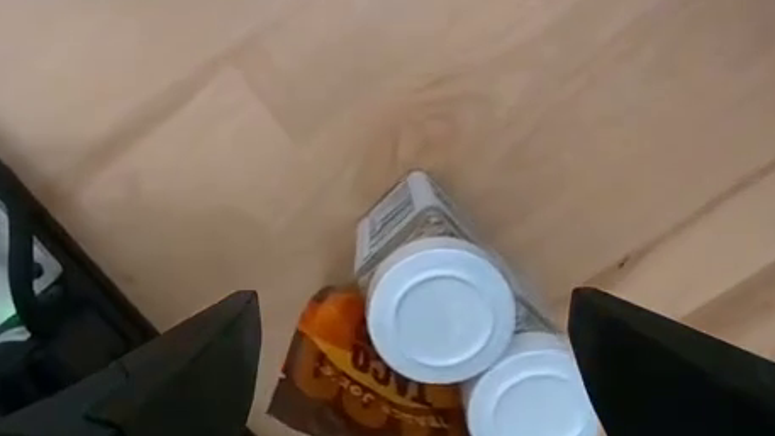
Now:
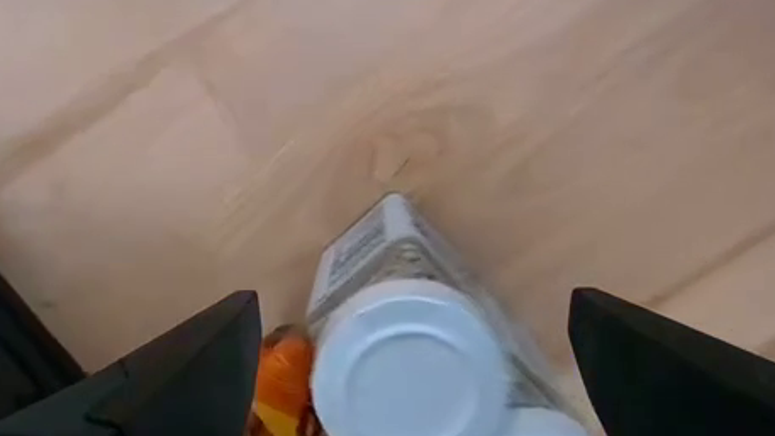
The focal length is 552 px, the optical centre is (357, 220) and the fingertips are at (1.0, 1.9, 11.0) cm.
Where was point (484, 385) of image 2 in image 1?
[497, 317]
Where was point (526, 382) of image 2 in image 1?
[529, 315]
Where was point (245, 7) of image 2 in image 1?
[282, 21]
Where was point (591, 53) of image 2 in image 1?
[579, 44]
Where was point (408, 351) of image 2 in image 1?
[438, 289]
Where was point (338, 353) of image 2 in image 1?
[385, 294]
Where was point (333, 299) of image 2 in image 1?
[376, 257]
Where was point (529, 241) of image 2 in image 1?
[531, 204]
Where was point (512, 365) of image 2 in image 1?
[520, 303]
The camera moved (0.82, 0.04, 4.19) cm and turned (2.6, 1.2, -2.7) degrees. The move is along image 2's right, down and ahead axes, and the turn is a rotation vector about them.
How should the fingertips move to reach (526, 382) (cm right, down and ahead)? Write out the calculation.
In image 1: (529, 315)
Lens distortion: small
Corrected for the turn = (529, 315) rotated by (-2.6, -1.2, 2.7) degrees = (513, 348)
Parallax in y = 348 - 382 = -34 px
Pixels from centre = 348 - 220 = 128 px
Depth = (focal length * move down - pixels from centre * move ahead) / parallax = (552 * 0.04 - 128 * 4.19) / (-34) = (22.08 - 536.32) / (-34) = -514.24 / (-34) = 15.1 cm
Right of the camera = (x - centre x) * depth / focal length = (526 - 357) * 15.1 / 552 = 4.6 cm
Down from the camera = (y - centre y) * depth / focal length = (382 - 220) * 15.1 / 552 = 4.4 cm
Offset = (right, down, depth) - fingertips = (4.6, 4.4, 15.1) - (1.0, 1.9, 11.0) = (3.6, 2.5, 4.1) cm
Between the fingers? no
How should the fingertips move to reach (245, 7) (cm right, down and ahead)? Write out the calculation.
In image 1: (282, 21)
Lens distortion: small
Corrected for the turn = (282, 21) rotated by (-2.6, -1.2, 2.7) degrees = (280, 45)
Parallax in y = 45 - 7 = 38 px
Pixels from centre = 45 - 220 = -175 px
Depth = (focal length * move down - pixels from centre * move ahead) / parallax = (552 * 0.04 - (-175) * 4.19) / 38 = (22.08 - (-733.25)) / 38 = 755.33 / 38 = 19.9 cm
Right of the camera = (x - centre x) * depth / focal length = (245 - 357) * 19.9 / 552 = -4.0 cm
Down from the camera = (y - centre y) * depth / focal length = (7 - 220) * 19.9 / 552 = -7.7 cm
Offset = (right, down, depth) - fingertips = (-4.0, -7.7, 19.9) - (1.0, 1.9, 11.0) = (-5.0, -9.6, 8.9) cm
Between the fingers? no
